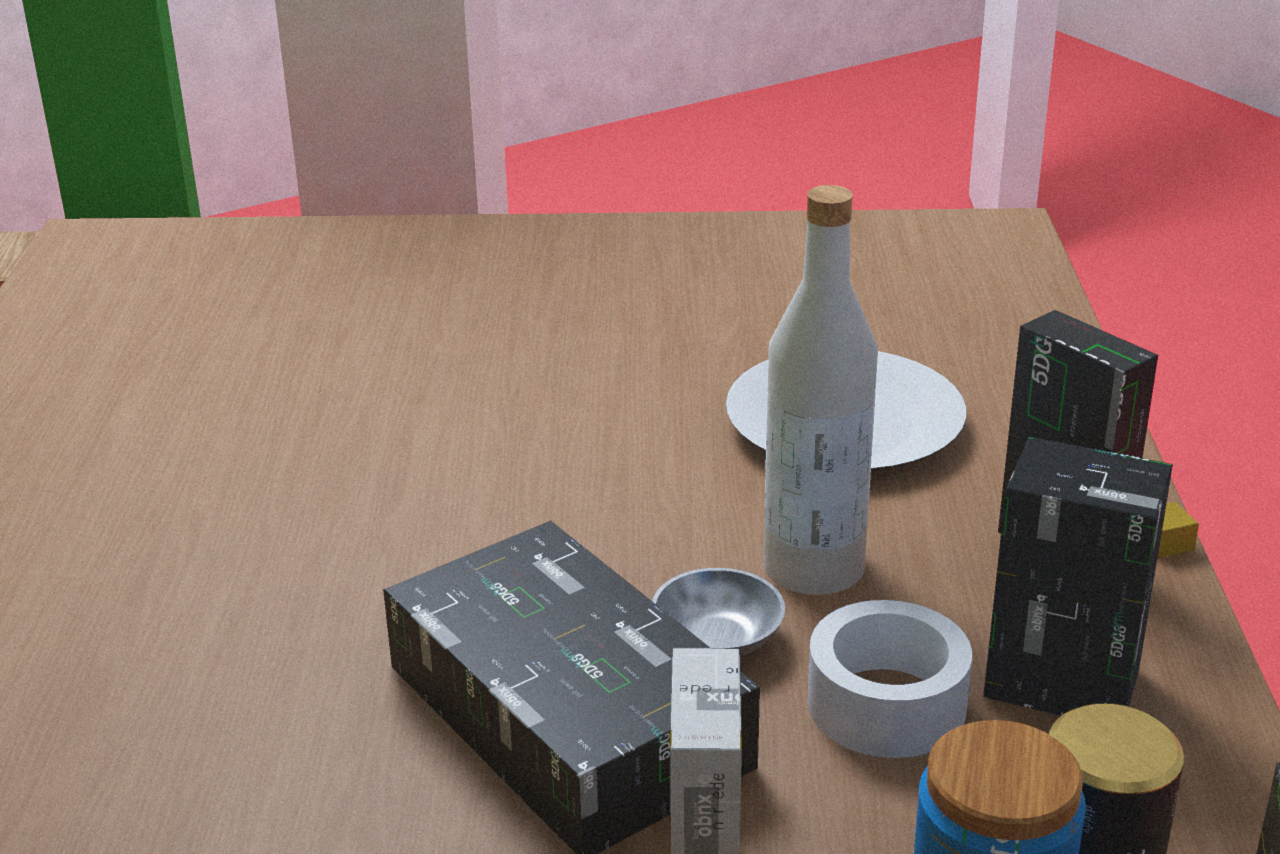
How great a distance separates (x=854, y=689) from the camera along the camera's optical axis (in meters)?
1.131

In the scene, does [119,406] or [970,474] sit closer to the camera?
[970,474]

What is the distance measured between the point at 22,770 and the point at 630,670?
1.316ft

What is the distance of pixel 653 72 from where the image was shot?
401.2 cm

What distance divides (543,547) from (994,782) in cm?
41.7

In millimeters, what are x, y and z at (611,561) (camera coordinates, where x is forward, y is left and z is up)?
(1339, 22, -102)

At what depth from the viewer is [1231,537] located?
8.434 ft

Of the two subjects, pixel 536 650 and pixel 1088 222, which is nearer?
pixel 536 650

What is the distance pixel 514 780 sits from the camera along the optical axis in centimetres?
111.7

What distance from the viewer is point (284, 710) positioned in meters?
1.196

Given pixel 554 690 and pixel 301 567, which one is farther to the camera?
pixel 301 567

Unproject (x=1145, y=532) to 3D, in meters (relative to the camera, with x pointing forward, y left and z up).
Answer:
(1.086, -0.310, -0.065)

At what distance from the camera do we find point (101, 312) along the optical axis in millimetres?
1706

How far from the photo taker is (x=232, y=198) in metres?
3.612

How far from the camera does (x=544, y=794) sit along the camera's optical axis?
108.5 cm

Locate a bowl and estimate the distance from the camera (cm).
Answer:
[724,607], 127.6 cm

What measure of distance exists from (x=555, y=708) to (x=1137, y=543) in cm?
37.2

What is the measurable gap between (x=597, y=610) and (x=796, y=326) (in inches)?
9.27
